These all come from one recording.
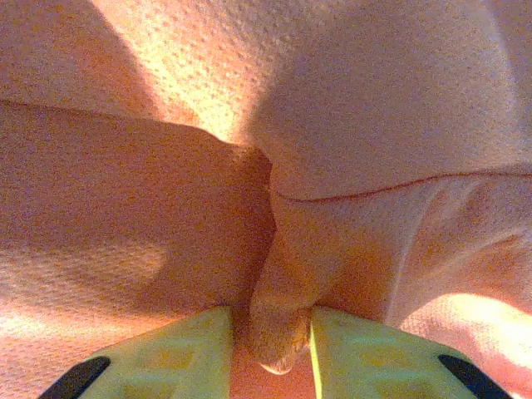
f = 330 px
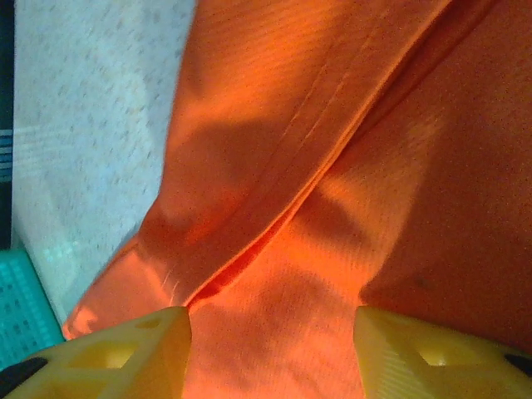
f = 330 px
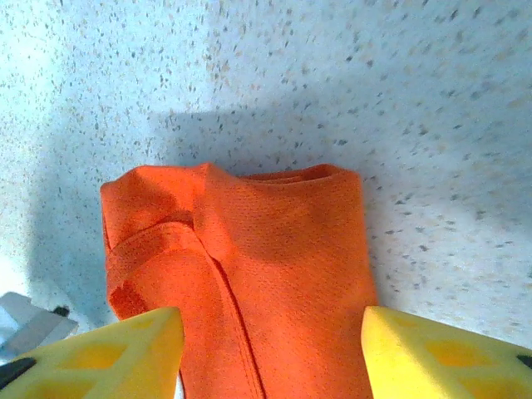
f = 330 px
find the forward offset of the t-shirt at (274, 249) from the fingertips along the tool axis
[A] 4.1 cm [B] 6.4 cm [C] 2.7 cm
C
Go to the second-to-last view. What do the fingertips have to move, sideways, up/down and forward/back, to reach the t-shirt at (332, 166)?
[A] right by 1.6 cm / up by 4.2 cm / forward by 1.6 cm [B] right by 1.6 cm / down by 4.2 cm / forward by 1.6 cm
A
